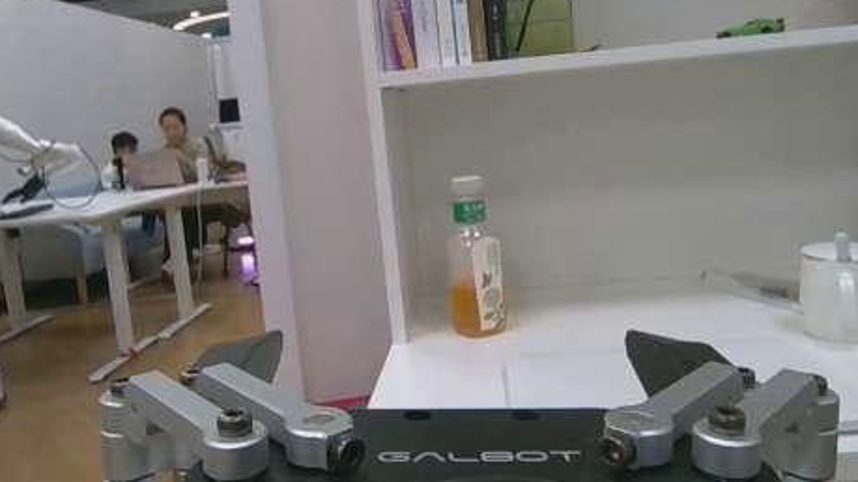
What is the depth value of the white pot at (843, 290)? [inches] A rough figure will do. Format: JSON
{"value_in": 31}
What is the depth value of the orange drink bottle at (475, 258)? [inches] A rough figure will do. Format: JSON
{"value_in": 36}
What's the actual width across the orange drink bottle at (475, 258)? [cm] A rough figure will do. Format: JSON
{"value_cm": 7}
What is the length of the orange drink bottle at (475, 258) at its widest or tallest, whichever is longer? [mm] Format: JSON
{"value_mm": 206}
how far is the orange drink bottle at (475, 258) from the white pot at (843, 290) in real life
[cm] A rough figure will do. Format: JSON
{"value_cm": 41}
